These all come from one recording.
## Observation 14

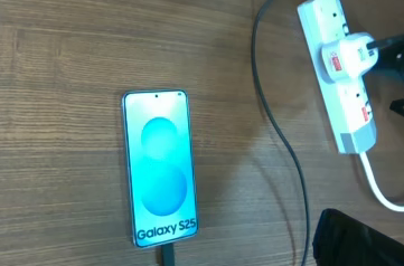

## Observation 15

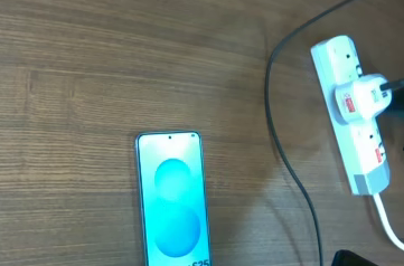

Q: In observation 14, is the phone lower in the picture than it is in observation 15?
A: no
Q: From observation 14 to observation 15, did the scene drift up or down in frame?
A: down
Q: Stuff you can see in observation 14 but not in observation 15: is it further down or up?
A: down
